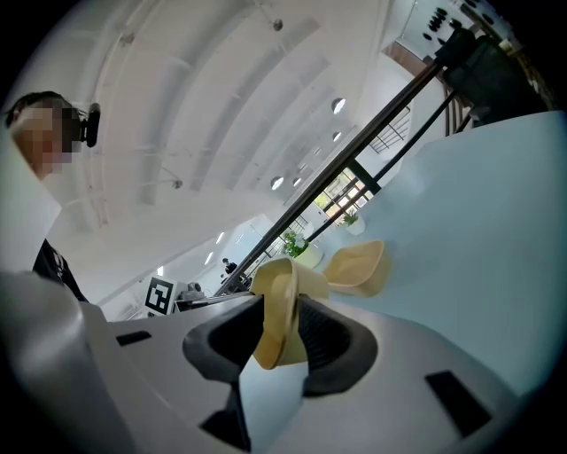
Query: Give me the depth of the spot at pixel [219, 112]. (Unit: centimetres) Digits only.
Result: 216.4
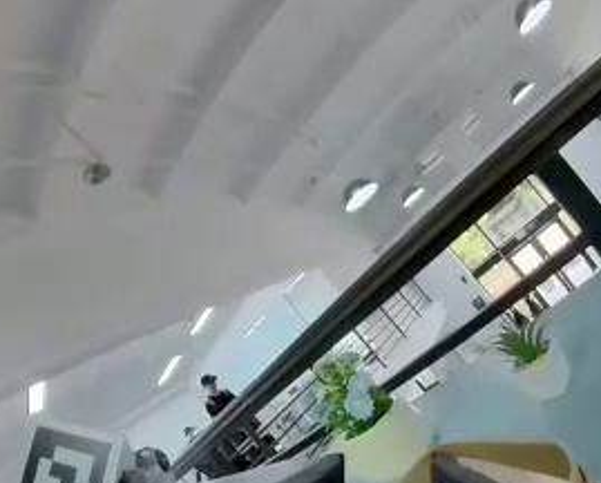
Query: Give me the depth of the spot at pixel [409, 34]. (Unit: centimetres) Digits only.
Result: 403.6
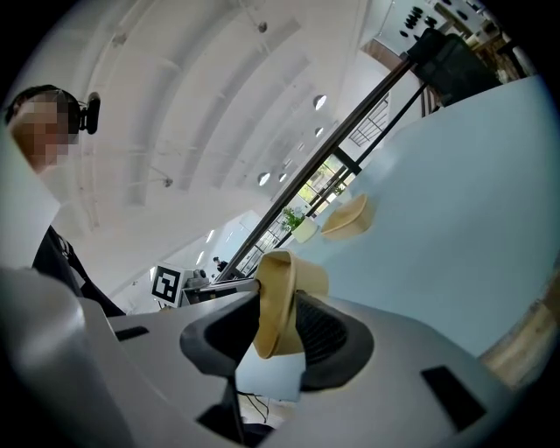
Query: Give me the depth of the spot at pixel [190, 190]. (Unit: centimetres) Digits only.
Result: 349.5
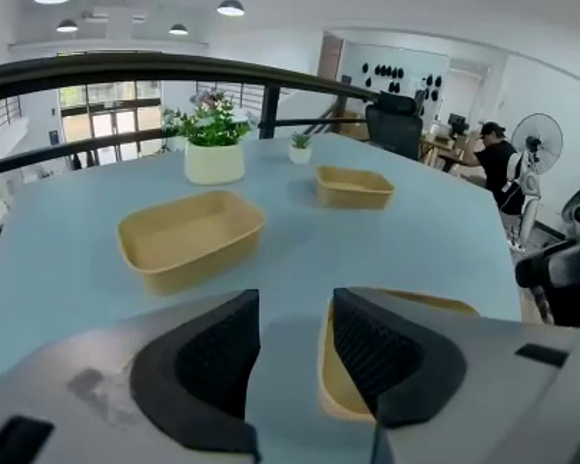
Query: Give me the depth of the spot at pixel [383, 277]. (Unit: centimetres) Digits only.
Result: 28.2
